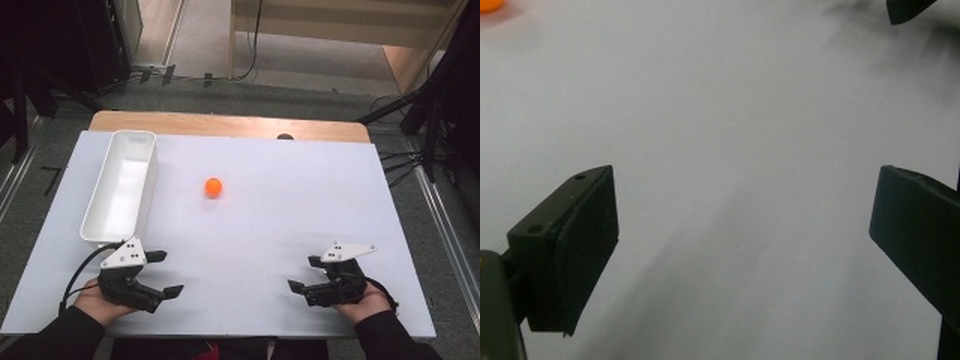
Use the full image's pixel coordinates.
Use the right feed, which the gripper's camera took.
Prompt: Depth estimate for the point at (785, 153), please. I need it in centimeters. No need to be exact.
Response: Close to 19 centimeters.

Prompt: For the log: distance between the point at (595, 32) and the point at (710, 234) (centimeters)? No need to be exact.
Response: Just about 16 centimeters.

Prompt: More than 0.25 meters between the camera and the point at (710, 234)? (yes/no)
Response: No

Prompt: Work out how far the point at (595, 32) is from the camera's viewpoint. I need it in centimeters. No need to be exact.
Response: About 22 centimeters.

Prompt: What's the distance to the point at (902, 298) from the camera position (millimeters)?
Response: The camera is 148 millimeters from the point at (902, 298).

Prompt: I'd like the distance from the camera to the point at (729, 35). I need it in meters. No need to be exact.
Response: Depth: 0.25 meters.

